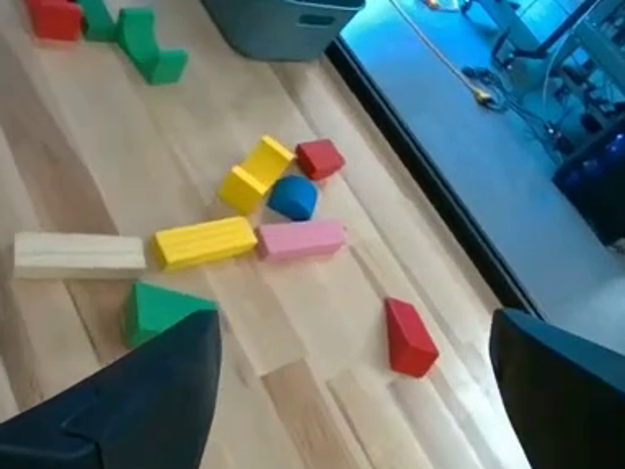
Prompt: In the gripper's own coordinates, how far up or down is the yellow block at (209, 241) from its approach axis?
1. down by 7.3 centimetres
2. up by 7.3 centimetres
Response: 1

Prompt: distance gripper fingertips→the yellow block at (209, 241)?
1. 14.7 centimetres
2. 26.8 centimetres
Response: 2

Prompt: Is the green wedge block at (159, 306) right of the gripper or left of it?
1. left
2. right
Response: 1

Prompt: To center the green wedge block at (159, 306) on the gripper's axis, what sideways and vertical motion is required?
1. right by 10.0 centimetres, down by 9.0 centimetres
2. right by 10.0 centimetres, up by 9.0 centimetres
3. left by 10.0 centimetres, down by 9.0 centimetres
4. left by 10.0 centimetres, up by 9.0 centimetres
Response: 3

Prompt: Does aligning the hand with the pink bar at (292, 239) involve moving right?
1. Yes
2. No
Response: 2

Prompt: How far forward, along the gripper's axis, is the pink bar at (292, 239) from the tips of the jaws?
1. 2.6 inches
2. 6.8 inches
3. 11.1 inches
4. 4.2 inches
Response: 3

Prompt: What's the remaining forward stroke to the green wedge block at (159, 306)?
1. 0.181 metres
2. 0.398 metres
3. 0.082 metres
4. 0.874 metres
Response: 1

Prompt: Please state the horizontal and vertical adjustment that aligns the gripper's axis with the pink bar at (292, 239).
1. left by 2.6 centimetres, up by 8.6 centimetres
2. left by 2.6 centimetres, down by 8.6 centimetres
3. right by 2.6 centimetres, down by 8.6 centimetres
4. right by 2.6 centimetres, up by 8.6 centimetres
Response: 2

